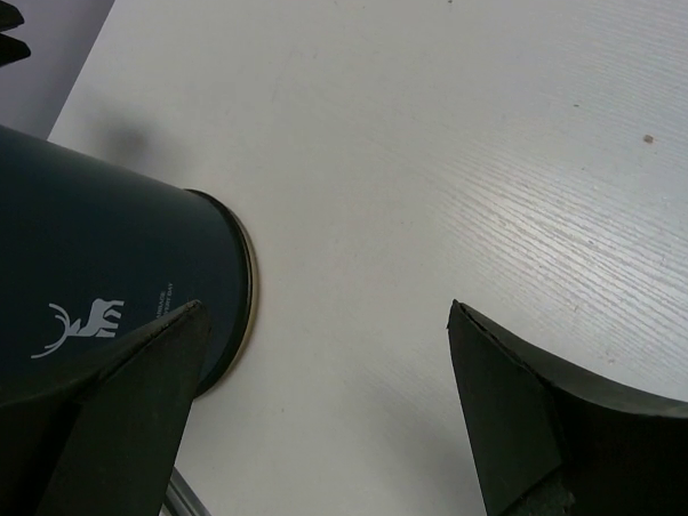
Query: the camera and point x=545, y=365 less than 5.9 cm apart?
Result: No
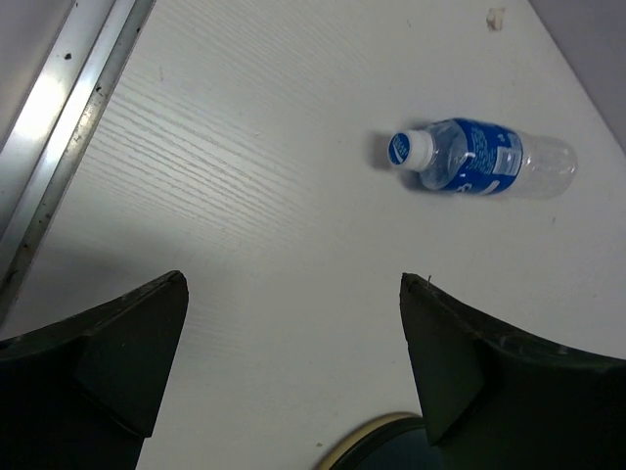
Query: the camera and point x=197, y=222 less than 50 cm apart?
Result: Yes
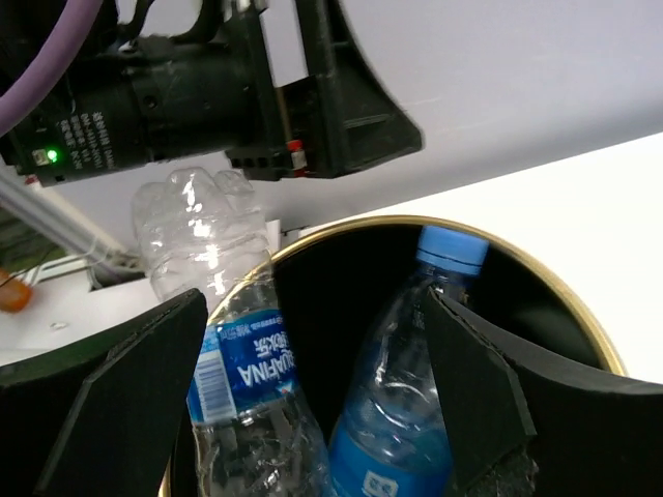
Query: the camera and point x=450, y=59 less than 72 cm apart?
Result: Yes
